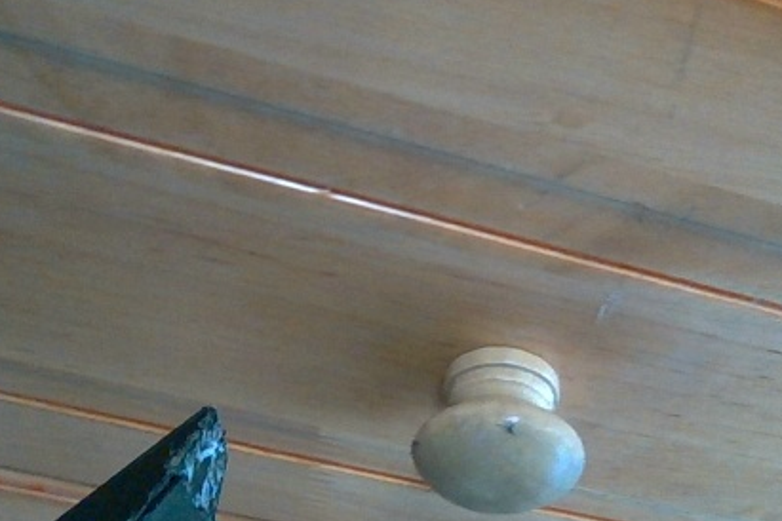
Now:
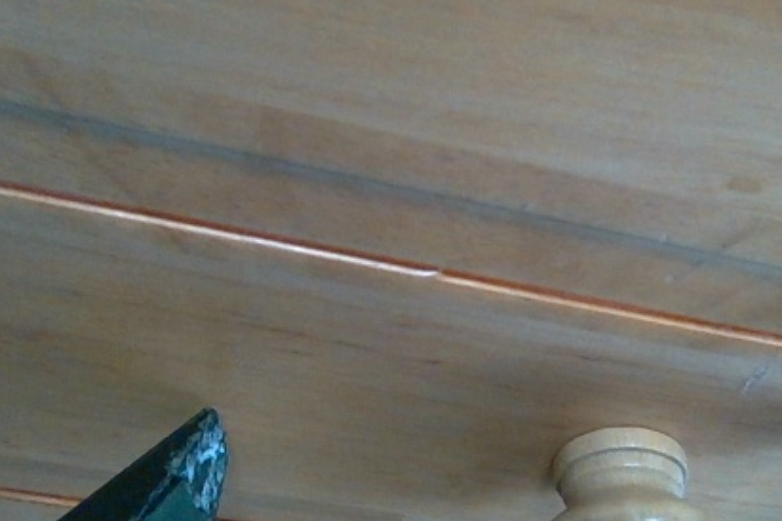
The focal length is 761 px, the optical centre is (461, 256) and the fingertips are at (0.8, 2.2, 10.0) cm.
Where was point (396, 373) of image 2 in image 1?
[301, 284]
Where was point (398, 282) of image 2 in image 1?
[294, 197]
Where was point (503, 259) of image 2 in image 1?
[380, 181]
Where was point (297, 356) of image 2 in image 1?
[215, 264]
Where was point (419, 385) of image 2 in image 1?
[321, 296]
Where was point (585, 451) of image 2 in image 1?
[466, 366]
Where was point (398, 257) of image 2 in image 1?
[293, 175]
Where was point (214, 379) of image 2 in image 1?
[147, 283]
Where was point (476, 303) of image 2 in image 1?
[361, 220]
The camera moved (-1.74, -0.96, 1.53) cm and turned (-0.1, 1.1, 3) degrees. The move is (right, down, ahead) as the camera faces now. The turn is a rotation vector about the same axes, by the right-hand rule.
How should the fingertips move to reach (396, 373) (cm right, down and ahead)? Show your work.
Match in image 1: (301, 284)
Lens distortion: small
With the camera's turn undone = (301, 284) rotated by (0.1, -1.1, -3) degrees = (287, 292)
Shift in x = 287 - 396 = -109 px
Pixels from centre = 287 - 461 = -174 px
Depth = (focal length * move right - pixels from centre * move ahead) / shift = (761 * (-1.74) - (-174) * 1.53) / (-109) = (-1324.14 - (-266.22)) / (-109) = -1057.92 / (-109) = 9.7 cm
Right of the camera = (x - centre x) * depth / focal length = (396 - 461) * 9.7 / 761 = -0.8 cm
Down from the camera = (y - centre y) * depth / focal length = (373 - 256) * 9.7 / 761 = 1.5 cm
From the fingertips = (right, down, depth) - fingertips = (-0.8, 1.5, 9.7) - (0.8, 2.2, 10.0) = (-1.6, -0.7, -0.3) cm
Is that point where the fingertips would close? yes
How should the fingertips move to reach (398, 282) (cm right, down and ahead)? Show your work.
Match in image 1: (294, 197)
Lens distortion: small
With the camera's turn undone = (294, 197) rotated by (0.1, -1.1, -3) degrees = (276, 205)
Shift in x = 276 - 398 = -122 px
Pixels from centre = 276 - 461 = -185 px
Depth = (focal length * move right - pixels from centre * move ahead) / shift = (761 * (-1.74) - (-185) * 1.53) / (-122) = (-1324.14 - (-283.05)) / (-122) = -1041.09 / (-122) = 8.5 cm
Right of the camera = (x - centre x) * depth / focal length = (398 - 461) * 8.5 / 761 = -0.7 cm
Down from the camera = (y - centre y) * depth / focal length = (282 - 256) * 8.5 / 761 = 0.3 cm
From the fingertips = (right, down, depth) - fingertips = (-0.7, 0.3, 8.5) - (0.8, 2.2, 10.0) = (-1.5, -1.9, -1.5) cm
Is that point where the fingertips would close? no
